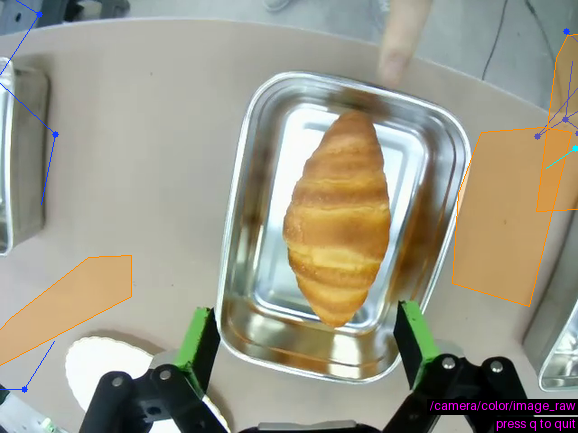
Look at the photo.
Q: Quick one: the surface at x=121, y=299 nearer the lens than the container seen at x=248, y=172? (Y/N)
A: N
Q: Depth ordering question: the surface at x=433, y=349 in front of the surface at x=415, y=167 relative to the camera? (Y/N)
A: Y
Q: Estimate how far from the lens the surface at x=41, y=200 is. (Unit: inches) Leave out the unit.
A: 10.1
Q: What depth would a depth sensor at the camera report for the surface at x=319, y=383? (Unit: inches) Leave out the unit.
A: 10.9
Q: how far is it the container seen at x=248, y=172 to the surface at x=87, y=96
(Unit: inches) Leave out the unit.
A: 6.9
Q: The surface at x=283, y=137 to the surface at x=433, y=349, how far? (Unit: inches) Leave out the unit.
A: 6.6
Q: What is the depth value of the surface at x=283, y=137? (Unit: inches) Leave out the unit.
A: 8.6
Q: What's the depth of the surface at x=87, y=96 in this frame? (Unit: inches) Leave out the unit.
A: 9.0
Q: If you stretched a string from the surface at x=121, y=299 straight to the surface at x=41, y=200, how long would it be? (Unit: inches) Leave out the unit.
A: 5.1
